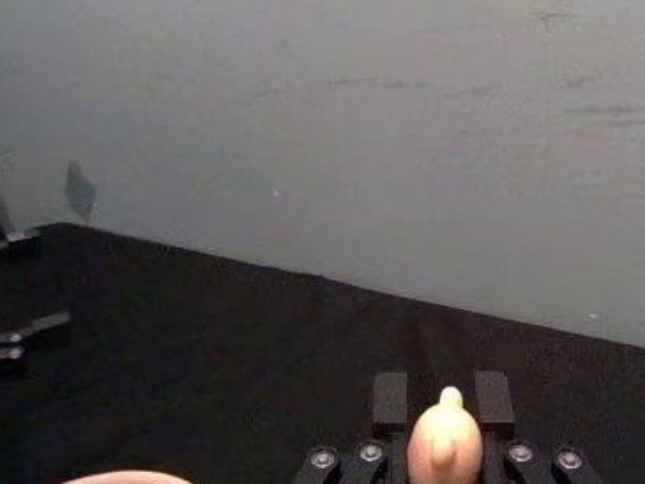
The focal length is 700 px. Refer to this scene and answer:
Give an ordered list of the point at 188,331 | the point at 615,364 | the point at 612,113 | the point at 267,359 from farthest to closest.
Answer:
the point at 188,331
the point at 267,359
the point at 615,364
the point at 612,113

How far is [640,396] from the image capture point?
0.400 metres

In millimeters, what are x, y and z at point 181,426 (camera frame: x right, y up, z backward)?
(-89, -118, -476)

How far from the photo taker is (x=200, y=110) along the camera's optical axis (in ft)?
2.122

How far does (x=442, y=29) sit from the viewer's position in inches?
17.69

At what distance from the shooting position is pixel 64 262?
2.561 ft

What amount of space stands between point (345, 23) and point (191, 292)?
28.4 centimetres

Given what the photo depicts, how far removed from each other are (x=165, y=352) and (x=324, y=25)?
28.0 centimetres

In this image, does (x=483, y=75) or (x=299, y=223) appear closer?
(x=483, y=75)

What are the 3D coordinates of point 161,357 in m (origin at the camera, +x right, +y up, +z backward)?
(-0.121, -0.087, -0.560)

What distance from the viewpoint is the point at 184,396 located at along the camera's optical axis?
50.7 centimetres

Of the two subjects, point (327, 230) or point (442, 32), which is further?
point (327, 230)

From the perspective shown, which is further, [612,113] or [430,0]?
[430,0]

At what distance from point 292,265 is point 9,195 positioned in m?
0.509

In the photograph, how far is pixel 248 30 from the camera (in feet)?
1.857

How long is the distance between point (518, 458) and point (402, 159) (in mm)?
397

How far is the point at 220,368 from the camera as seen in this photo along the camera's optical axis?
1.736 ft

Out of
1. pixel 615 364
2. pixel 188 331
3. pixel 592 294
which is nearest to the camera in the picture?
pixel 615 364

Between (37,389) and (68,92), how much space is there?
14.13 inches

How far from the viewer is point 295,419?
0.456 metres

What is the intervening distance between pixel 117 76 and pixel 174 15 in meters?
0.121

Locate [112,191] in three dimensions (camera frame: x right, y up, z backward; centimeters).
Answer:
(-23.1, 5.8, -80.4)

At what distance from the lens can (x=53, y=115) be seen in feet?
2.682
